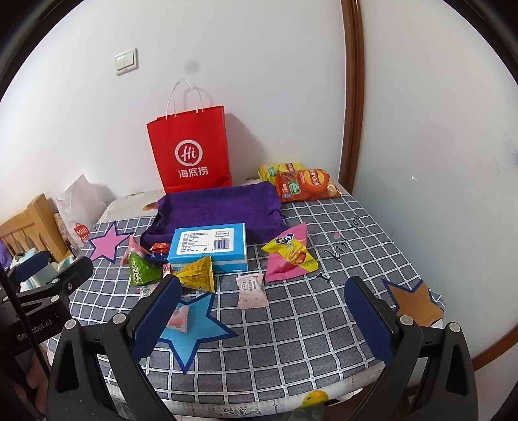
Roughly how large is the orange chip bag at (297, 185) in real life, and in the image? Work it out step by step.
Actual span ≈ 17.9 cm
Endpoints: (275, 187), (333, 182)
Span in pixels = sqrt((333 - 275)^2 + (187 - 182)^2) = 58 px
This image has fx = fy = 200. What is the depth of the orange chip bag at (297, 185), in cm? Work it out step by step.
Depth = focal length * actual span / span in pixels = 200 * 17.9 / 58 = 61.7 cm
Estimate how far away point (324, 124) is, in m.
0.671
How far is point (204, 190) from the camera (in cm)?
58.9
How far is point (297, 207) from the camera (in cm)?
55.8
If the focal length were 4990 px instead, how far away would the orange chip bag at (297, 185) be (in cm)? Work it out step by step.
Depth = focal length * actual span / span in pixels = 4990 * 17.9 / 58 = 1540.0 cm
